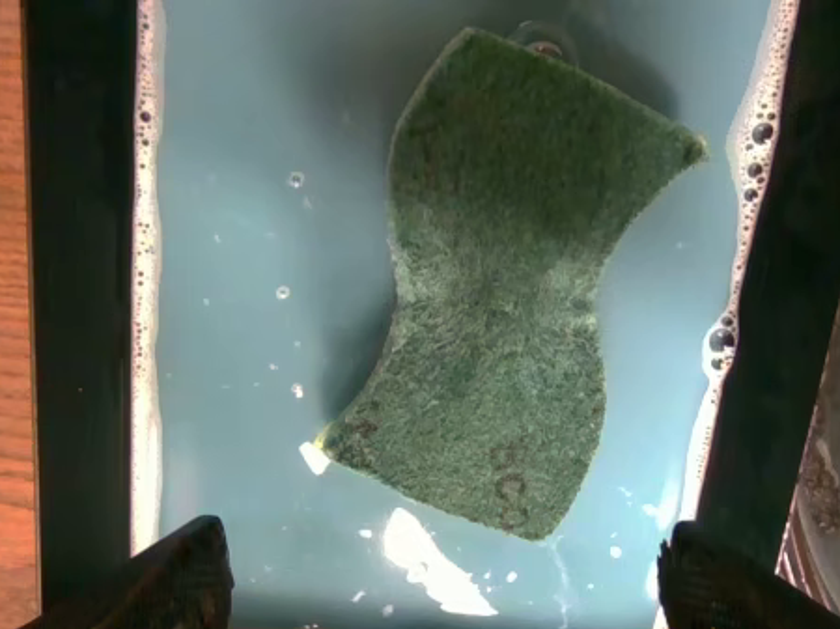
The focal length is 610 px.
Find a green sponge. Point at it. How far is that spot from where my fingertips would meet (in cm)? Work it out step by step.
Where the fingertips would meet: at (441, 551), depth ~ 9.5 cm
Green sponge: at (531, 157), depth ~ 14.2 cm
Ahead = object depth - fingertip depth = 14.2 - 9.5 = 4.7 cm
Right of the fingertips ~ 2.0 cm
Down from the fingertips ~ -7.6 cm
Straight-line distance = sqrt(ahead**2 + right**2 + down**2) = sqrt(4.7**2 + 2.0**2 + (-7.6)**2) = 9.2 cm
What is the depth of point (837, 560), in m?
0.200
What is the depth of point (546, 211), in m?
0.146
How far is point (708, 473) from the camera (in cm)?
18.3
